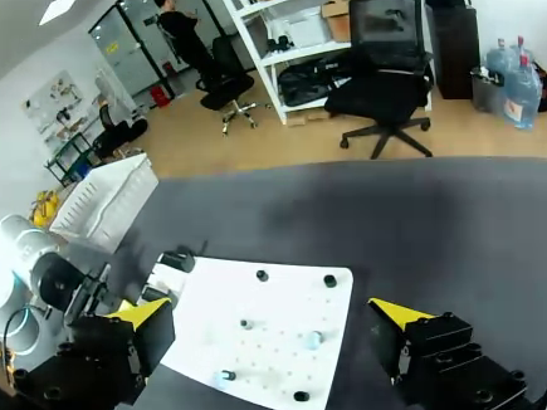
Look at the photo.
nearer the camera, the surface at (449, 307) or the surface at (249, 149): surface at (449, 307)
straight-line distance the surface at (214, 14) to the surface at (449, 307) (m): 4.17
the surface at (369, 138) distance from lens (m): 1.60
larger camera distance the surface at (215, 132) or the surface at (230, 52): surface at (215, 132)
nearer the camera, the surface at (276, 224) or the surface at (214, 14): surface at (276, 224)
